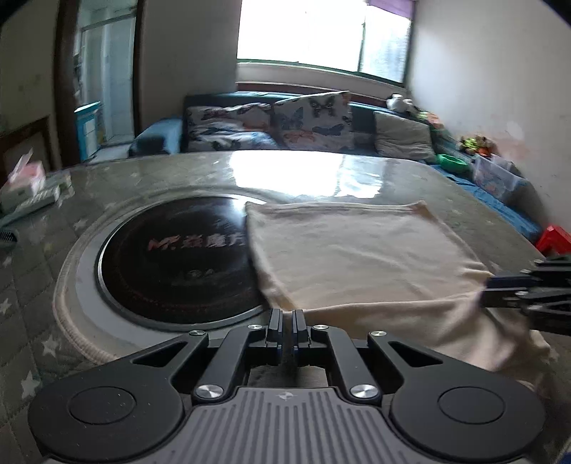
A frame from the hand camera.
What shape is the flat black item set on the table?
It is round, like a disc.

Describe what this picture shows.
A black gripper reaches over a dark patterned table holding a cream cloth item and a round black disc with a pale rim, with a sofa, cushions and a bright window behind.

How far off is the round black hob at pixel column 171, row 257 from whoever took this picture? [inches]
9.8 inches

From this vantage point, how far off is the cream cloth at pixel column 357, row 250? [inches]
10.7 inches

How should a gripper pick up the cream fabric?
Pinch a raised fold or an edge of the fabric and lift it slowly so it doesn't drag or snag.

Give me the range from the camera to point column 445, row 168. [inches]
69.8 inches

What is the range offset of point column 232, row 91 behind point column 395, row 231? [inches]
55.9 inches

